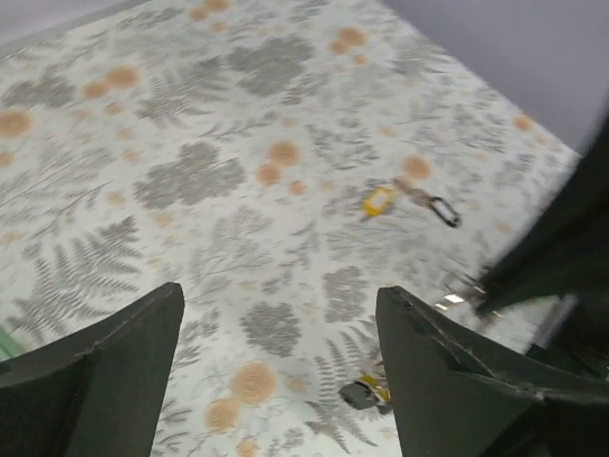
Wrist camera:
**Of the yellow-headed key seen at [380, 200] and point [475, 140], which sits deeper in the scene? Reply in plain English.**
Of the yellow-headed key seen at [380, 200] and point [475, 140], the more remote from the camera is point [475, 140].

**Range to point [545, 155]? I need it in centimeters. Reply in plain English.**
The estimated depth of point [545, 155] from the camera is 67.0 cm.

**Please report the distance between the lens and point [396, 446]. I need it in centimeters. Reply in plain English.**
From the lens, point [396, 446] is about 41.5 cm away.

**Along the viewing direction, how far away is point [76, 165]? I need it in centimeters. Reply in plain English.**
The distance from the camera to point [76, 165] is 49.0 cm.

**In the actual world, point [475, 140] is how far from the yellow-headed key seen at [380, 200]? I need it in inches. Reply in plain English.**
As the crow flies, point [475, 140] to the yellow-headed key seen at [380, 200] is 8.2 in.

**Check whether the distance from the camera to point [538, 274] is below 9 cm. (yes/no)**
no

